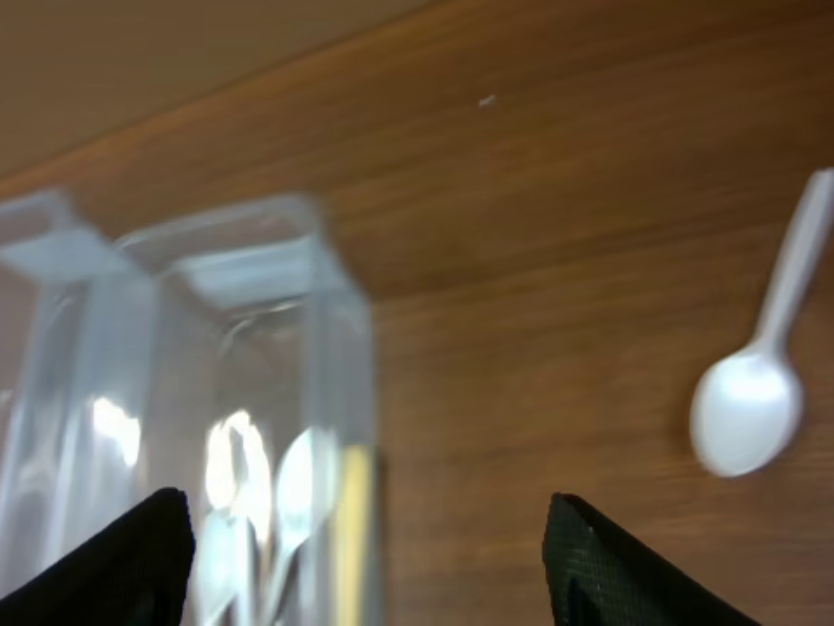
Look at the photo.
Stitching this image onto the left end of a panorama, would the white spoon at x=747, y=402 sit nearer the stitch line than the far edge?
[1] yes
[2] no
1
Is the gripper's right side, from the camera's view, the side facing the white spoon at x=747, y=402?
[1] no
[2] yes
2
